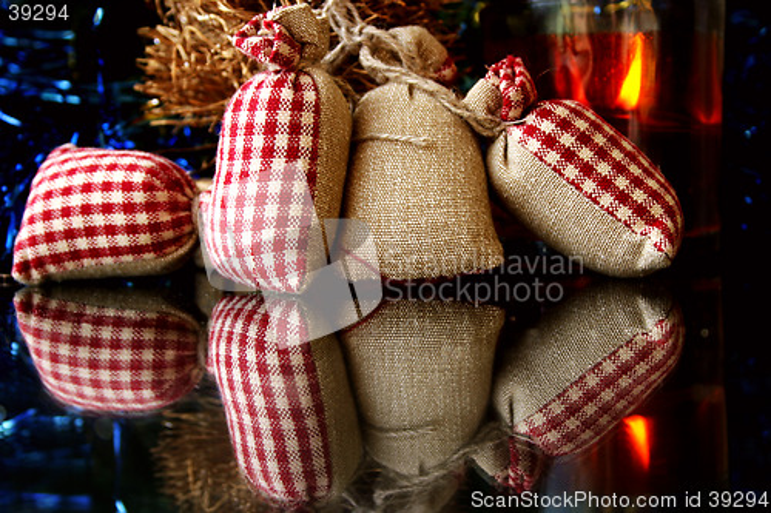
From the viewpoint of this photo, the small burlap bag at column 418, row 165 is 33.0 cm away.
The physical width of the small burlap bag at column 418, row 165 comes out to 3.9 cm.
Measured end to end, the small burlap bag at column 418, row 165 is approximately 7.5 cm.
